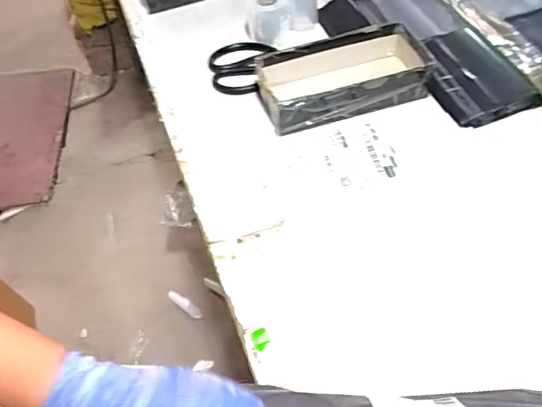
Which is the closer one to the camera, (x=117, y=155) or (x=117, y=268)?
(x=117, y=268)

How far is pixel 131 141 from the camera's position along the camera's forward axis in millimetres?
1760

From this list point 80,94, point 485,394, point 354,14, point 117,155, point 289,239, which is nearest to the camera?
point 485,394

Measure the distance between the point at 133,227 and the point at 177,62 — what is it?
0.915 m

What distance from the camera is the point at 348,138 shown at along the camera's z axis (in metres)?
0.614

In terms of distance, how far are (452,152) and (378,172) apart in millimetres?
102

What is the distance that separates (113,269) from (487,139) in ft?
4.068

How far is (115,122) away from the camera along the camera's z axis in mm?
1855

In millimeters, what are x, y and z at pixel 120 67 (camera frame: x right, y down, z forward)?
(-625, -562, 1998)

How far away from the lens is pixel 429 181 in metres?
0.577

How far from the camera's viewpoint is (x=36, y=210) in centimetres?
160.9

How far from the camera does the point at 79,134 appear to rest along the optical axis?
182.4 centimetres

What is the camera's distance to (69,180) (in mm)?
1638

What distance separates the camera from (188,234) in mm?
1461

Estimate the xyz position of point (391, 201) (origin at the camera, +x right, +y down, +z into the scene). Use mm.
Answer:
(140, -2, 559)

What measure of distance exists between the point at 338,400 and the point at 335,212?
0.739ft

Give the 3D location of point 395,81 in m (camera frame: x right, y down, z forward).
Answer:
(0.157, -0.154, 0.609)

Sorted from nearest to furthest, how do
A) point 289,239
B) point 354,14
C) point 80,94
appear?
1. point 289,239
2. point 354,14
3. point 80,94

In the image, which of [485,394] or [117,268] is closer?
[485,394]

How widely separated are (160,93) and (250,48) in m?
0.151

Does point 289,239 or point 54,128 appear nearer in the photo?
point 289,239

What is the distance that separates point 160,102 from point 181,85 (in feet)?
0.133

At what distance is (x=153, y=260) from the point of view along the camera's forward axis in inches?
58.77
